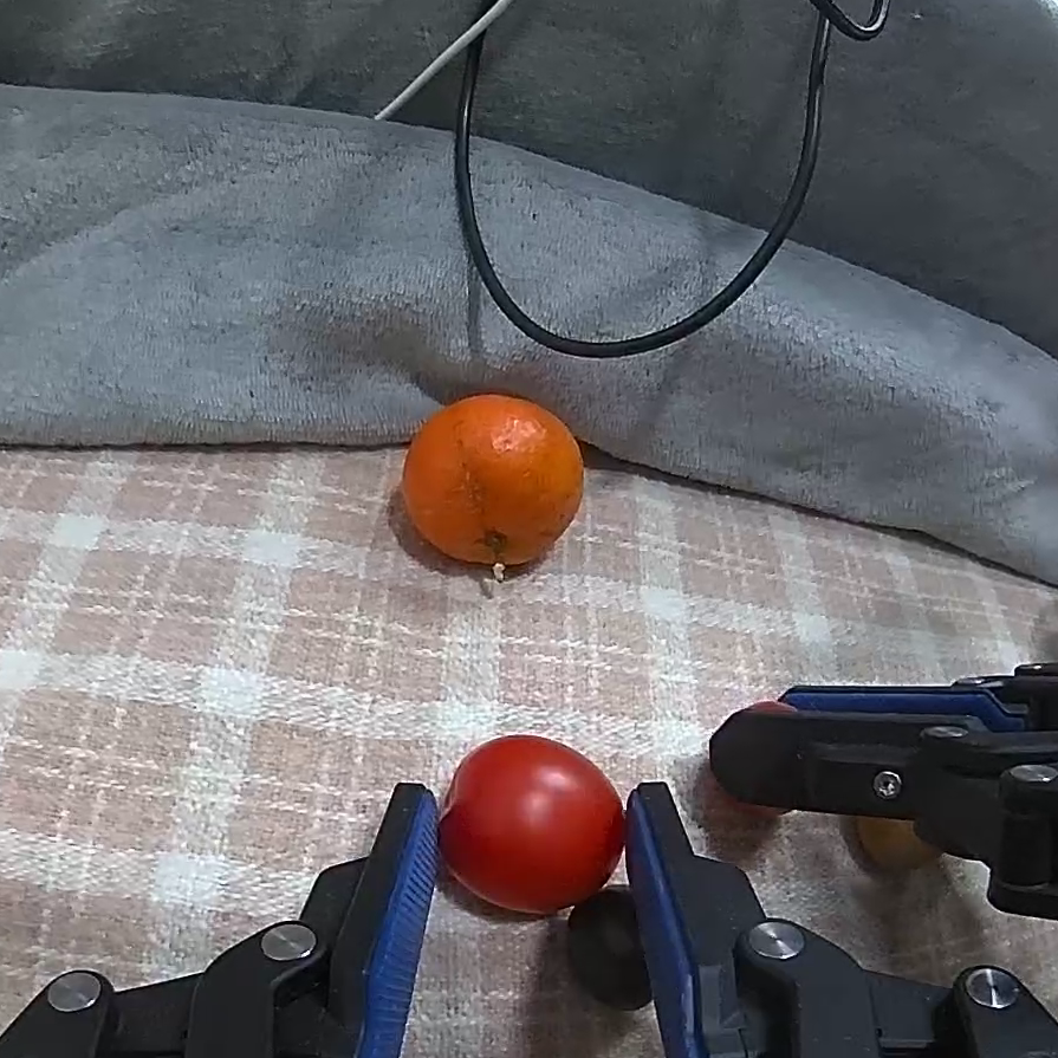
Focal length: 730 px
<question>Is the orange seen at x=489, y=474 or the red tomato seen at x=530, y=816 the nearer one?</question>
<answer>The red tomato.</answer>
